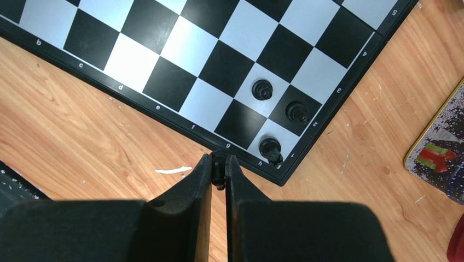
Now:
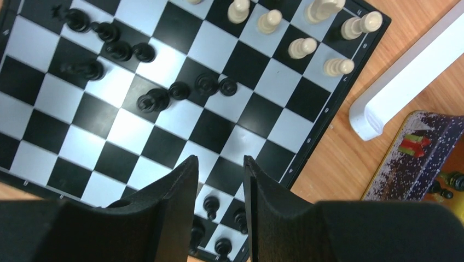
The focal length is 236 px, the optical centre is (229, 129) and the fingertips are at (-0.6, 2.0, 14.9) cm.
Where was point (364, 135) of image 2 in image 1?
out of view
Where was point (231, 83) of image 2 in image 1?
out of view
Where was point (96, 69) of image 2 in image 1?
out of view
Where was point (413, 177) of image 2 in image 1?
out of view
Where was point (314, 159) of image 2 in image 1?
[389, 49]
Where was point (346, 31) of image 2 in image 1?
out of view
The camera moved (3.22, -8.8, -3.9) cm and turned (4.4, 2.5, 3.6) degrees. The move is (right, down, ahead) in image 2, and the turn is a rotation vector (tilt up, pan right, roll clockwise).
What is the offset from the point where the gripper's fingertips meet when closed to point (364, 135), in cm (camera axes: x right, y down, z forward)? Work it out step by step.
Same point in image 1: out of view, so can't triangulate
Depth ≈ 21.0 cm
Right of the camera = (x − centre x) × depth / focal length = (364 − 229) × 21.0 / 236 = 12.0 cm
Down from the camera = (y − centre y) × depth / focal length = (135 − 129) × 21.0 / 236 = 0.5 cm
From the fingertips = (right, down, depth) − fingertips = (12.0, 0.5, 21.0) − (-0.6, 2.0, 14.9) = (12.6, -1.5, 6.1) cm
Between the fingers? no
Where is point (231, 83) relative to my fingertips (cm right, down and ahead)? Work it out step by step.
Same point in image 1: out of view, so can't triangulate
Depth ≈ 19.4 cm
Right of the camera = (x − centre x) × depth / focal length = (231 − 229) × 19.4 / 236 = 0.2 cm
Down from the camera = (y − centre y) × depth / focal length = (83 − 129) × 19.4 / 236 = -3.8 cm
From the fingertips = (right, down, depth) − fingertips = (0.2, -3.8, 19.4) − (-0.6, 2.0, 14.9) = (0.8, -5.8, 4.5) cm
Between the fingers? no
